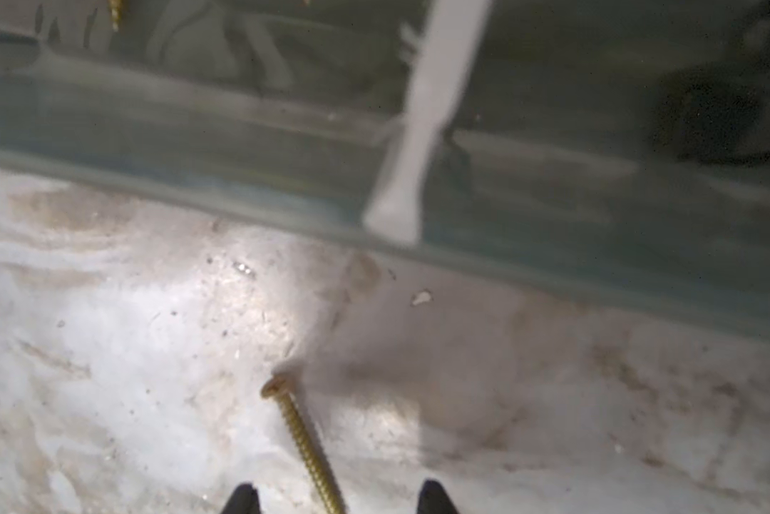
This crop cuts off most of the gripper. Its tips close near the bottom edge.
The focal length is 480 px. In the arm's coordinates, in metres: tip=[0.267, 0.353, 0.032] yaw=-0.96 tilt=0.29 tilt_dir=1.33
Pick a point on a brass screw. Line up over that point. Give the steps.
Brass screw: pixel (279, 388)
Where the gripper would land: (345, 459)
Offset right in the picture ≈ -0.014 m
Offset up in the picture ≈ 0.016 m
Picture right, in the arm's axes = (cos(yaw), sin(yaw)) = (cos(-0.96), sin(-0.96)) = (0.574, -0.819)
Picture up, in the arm's axes = (-sin(yaw), cos(yaw)) = (0.819, 0.574)
Move = offset right × picture right + offset up × picture up = -0.014 × (0.574, -0.819) + 0.016 × (0.819, 0.574) = (0.005, 0.021) m
Target = tip + move = (0.267, 0.353) + (0.005, 0.021) = (0.272, 0.374) m
Length of the move = √(0.005² + 0.021²) = 0.022 m
Lined up before moving (within 0.02 m)? 0.022 ≥ 0.02, so no
